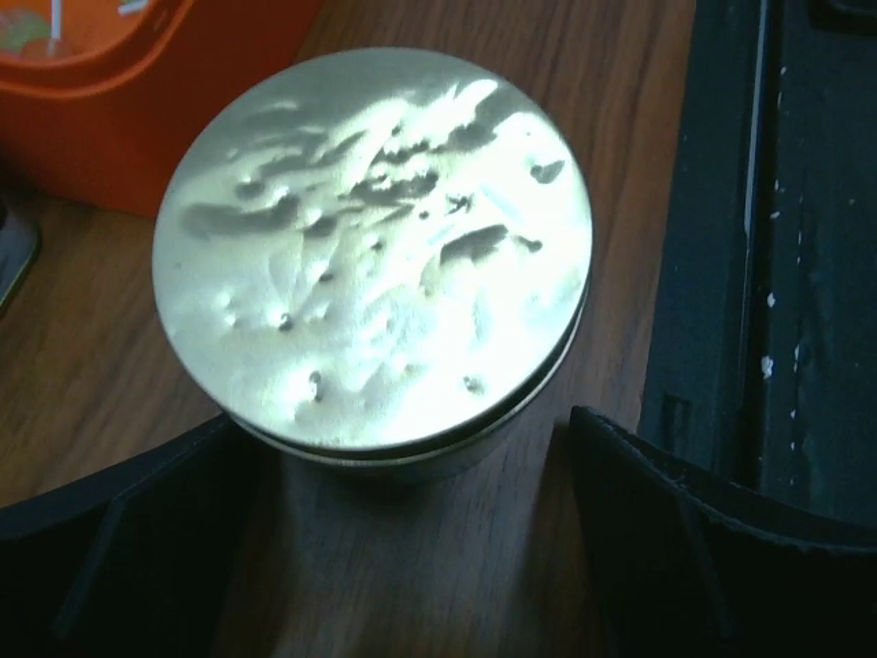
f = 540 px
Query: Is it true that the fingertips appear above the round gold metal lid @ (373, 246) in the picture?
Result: no
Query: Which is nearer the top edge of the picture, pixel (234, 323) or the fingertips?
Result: pixel (234, 323)
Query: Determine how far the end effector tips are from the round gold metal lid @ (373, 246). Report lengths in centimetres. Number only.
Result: 6.7
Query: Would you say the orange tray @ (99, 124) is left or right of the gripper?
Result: left
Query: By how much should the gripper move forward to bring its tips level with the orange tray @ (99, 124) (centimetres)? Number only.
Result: 5.6
